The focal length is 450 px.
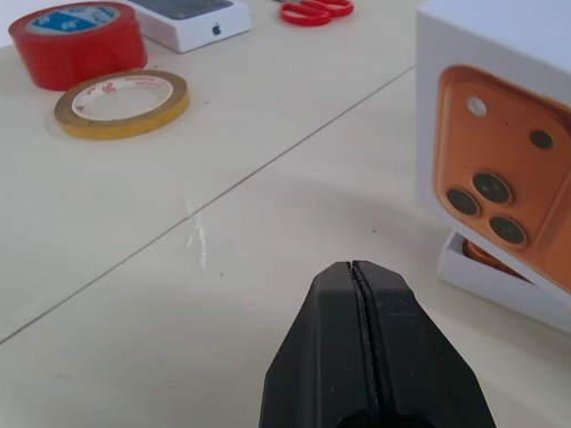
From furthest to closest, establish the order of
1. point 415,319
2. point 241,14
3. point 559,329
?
point 241,14 > point 559,329 > point 415,319

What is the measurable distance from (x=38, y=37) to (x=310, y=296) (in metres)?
0.428

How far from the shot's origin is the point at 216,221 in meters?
0.265

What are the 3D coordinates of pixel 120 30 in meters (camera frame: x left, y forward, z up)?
(0.151, 0.422, 0.168)

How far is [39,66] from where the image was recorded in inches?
16.36

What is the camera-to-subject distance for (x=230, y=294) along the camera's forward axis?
222mm

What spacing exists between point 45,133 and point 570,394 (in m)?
0.390

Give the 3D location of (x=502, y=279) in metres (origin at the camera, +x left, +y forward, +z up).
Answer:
(-0.097, 0.191, -0.029)

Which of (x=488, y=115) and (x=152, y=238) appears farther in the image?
(x=152, y=238)

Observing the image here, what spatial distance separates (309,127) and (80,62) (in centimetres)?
22.6

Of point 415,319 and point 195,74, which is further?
point 195,74

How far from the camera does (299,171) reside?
295 mm

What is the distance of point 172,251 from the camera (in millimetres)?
251

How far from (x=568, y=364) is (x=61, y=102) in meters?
0.407

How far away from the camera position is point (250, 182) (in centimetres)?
29.1

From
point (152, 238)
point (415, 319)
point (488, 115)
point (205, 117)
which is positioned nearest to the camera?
point (415, 319)

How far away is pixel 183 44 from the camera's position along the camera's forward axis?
46.6cm

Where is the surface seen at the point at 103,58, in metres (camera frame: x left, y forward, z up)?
(0.165, 0.418, 0.141)

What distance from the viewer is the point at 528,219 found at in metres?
0.147

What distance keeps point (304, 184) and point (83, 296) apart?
0.140 m

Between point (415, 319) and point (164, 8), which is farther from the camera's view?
point (164, 8)

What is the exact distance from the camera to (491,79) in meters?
0.126

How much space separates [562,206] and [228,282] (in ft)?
0.504
